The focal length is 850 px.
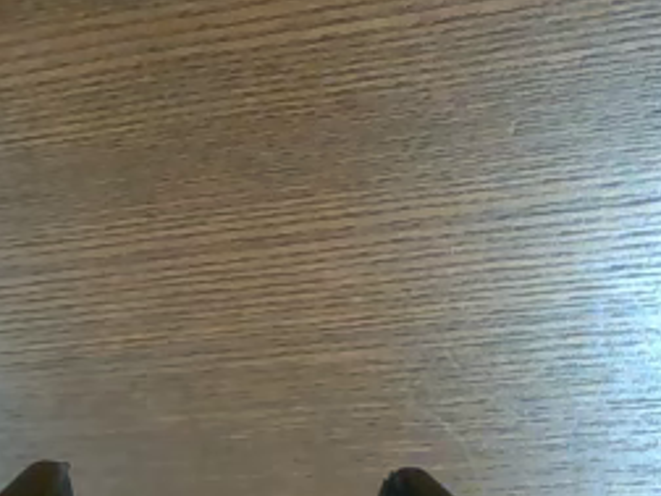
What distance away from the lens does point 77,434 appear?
0.217 metres

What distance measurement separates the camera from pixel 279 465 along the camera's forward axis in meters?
0.220

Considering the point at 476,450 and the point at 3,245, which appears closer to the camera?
the point at 3,245

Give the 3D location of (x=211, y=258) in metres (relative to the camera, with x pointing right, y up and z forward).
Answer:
(-0.028, -0.002, 0.194)

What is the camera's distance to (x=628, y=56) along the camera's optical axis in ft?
0.570

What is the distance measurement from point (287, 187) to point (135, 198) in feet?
0.112

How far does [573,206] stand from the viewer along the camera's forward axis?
0.617 ft

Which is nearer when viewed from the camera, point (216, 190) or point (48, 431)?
point (216, 190)

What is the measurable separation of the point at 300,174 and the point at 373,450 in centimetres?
7.5

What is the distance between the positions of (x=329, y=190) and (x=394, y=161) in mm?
15

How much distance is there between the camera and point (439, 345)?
20.3 cm

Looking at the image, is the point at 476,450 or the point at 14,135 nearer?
the point at 14,135

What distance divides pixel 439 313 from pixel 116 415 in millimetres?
85

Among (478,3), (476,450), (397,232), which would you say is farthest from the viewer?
(476,450)

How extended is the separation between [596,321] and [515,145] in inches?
1.84

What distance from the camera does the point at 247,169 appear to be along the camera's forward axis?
185 mm

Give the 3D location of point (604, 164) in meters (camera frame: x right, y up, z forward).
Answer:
(0.056, 0.018, 0.184)

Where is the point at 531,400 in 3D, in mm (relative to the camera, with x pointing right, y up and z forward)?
(46, -35, 210)

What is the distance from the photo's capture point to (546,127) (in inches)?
7.10

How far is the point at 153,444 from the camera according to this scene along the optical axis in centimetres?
21.8

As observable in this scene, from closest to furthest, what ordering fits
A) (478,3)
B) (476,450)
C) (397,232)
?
(478,3) < (397,232) < (476,450)

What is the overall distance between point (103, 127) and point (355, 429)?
9.6 cm

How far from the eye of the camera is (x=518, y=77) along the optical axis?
17.6 centimetres
